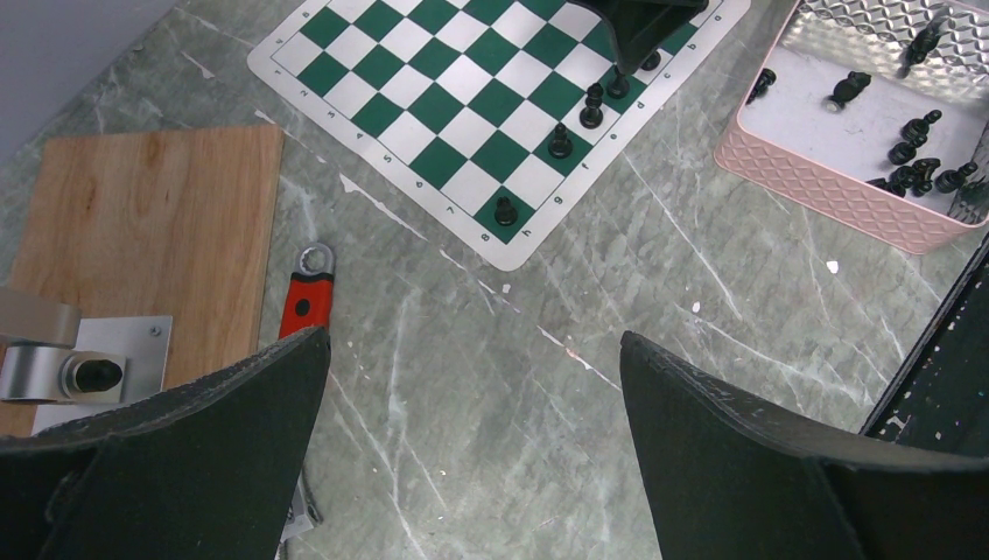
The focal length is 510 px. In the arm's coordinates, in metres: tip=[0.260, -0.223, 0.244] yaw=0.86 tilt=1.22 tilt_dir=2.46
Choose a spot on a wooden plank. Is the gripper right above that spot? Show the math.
Wooden plank: pixel (140, 222)
Going straight down, the gripper lands at: (514, 409)
Gap right in the image ≈ -0.316 m
Gap up in the image ≈ 0.152 m
Image right, in the arm's axes = (cos(yaw), sin(yaw)) = (cos(0.86), sin(0.86)) = (0.652, 0.758)
Image up, in the arm's axes = (-sin(yaw), cos(yaw)) = (-0.758, 0.652)
Move = gap right × image right + gap up × image up = -0.316 × (0.652, 0.758) + 0.152 × (-0.758, 0.652) = (-0.321, -0.140) m
Goal = tip + move = (0.260, -0.223) + (-0.321, -0.140) = (-0.061, -0.363) m
Distance to move = √((-0.321)² + (-0.140)²) = 0.350 m
Lined up (within 0.02 m)? 0.350 ≥ 0.02, so no
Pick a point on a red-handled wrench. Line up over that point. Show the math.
Red-handled wrench: pixel (306, 298)
Going straight down, the gripper lands at: (514, 409)
Gap right in the image ≈ -0.160 m
Gap up in the image ≈ 0.083 m
Image right, in the arm's axes = (cos(yaw), sin(yaw)) = (cos(0.86), sin(0.86)) = (0.652, 0.758)
Image up, in the arm's axes = (-sin(yaw), cos(yaw)) = (-0.758, 0.652)
Move = gap right × image right + gap up × image up = -0.160 × (0.652, 0.758) + 0.083 × (-0.758, 0.652) = (-0.167, -0.067) m
Goal = tip + move = (0.260, -0.223) + (-0.167, -0.067) = (0.093, -0.290) m
Distance to move = √((-0.167)² + (-0.067)²) = 0.180 m
Lined up before the move (within 0.02 m)? 0.180 ≥ 0.02, so no
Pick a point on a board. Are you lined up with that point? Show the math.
Board: pixel (467, 82)
Going straight down, the gripper lands at: (514, 409)
Gap right in the image ≈ -0.039 m
Gap up in the image ≈ 0.279 m
Image right, in the arm's axes = (cos(yaw), sin(yaw)) = (cos(0.86), sin(0.86)) = (0.652, 0.758)
Image up, in the arm's axes = (-sin(yaw), cos(yaw)) = (-0.758, 0.652)
Move = gap right × image right + gap up × image up = -0.039 × (0.652, 0.758) + 0.279 × (-0.758, 0.652) = (-0.237, 0.152) m
Goal = tip + move = (0.260, -0.223) + (-0.237, 0.152) = (0.023, -0.071) m
Distance to move = √((-0.237)² + 0.152²) = 0.282 m
Lined up (within 0.02 m)? 0.282 ≥ 0.02, so no
